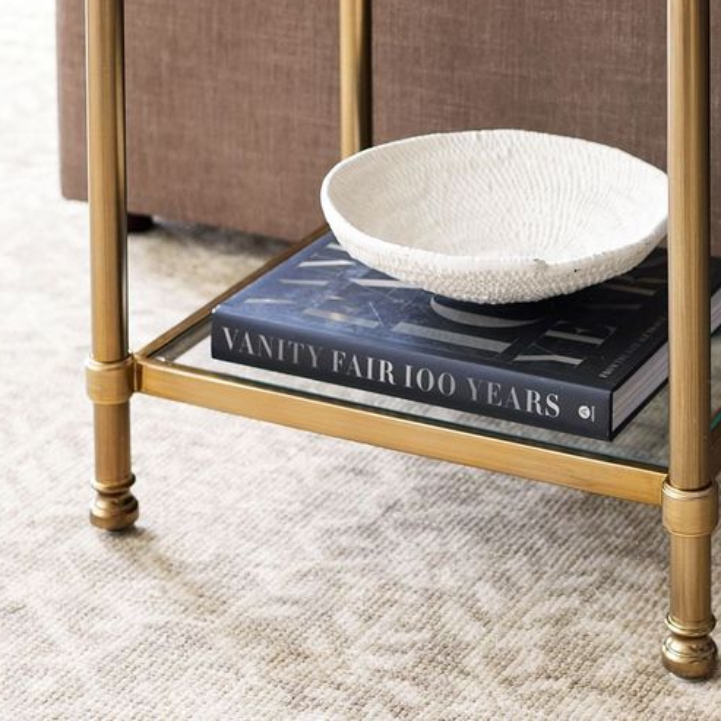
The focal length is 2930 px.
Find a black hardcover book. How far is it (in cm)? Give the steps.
Position in the image: (465, 340)
Edge pixels: (215, 322), (715, 326)
Size in the image = sqrt((715 - 215)^2 + (326 - 322)^2) = 500 px
True size: about 43.7 cm
Depth = focal length * true size / size in the image = 2930 * 43.7 / 500 = 256.1 cm
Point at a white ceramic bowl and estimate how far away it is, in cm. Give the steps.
Position in the image: (497, 214)
Edge pixels: (322, 208), (664, 217)
Size in the image = sqrt((664 - 322)^2 + (217 - 208)^2) = 342 px
True size: about 32.0 cm
Depth = focal length * true size / size in the image = 2930 * 32.0 / 342 = 274.2 cm
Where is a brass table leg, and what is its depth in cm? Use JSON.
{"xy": [689, 299], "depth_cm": 235.3}
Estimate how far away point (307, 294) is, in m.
2.659
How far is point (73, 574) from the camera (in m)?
2.597
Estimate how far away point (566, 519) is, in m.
2.688
